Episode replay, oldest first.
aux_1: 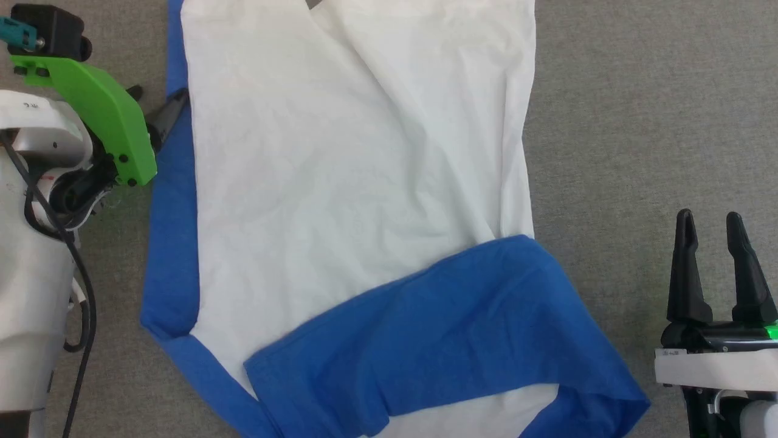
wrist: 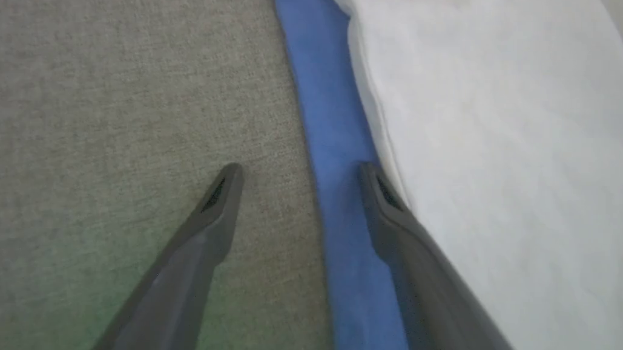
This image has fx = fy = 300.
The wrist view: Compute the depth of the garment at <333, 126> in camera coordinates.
The estimated depth of the garment at <333, 126> from the camera is 98 mm.
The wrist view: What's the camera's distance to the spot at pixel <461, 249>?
The distance from the camera to the spot at pixel <461, 249> is 101 mm.
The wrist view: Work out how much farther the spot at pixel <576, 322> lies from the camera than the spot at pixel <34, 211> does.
The extra depth of the spot at pixel <576, 322> over the spot at pixel <34, 211> is 31 mm.
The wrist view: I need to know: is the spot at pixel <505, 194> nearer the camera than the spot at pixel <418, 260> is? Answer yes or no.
no
